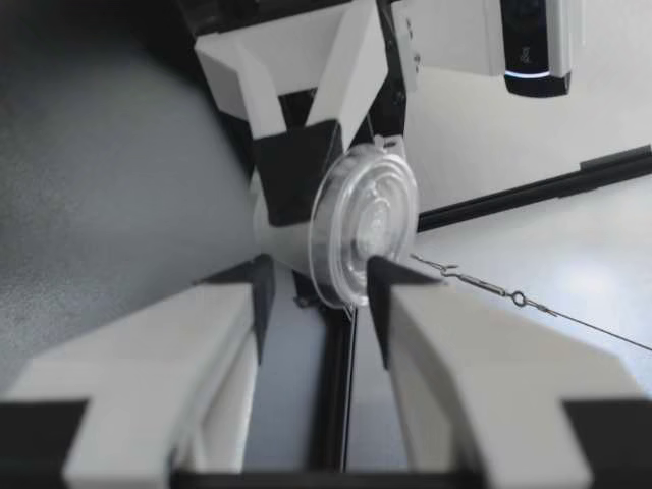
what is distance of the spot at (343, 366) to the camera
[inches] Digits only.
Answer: 27
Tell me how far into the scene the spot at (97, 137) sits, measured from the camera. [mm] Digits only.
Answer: 400
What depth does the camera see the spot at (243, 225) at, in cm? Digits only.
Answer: 57
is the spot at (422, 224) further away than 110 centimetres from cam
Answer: no
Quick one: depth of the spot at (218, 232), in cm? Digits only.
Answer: 52
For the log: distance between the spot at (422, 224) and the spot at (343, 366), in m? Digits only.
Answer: 0.21
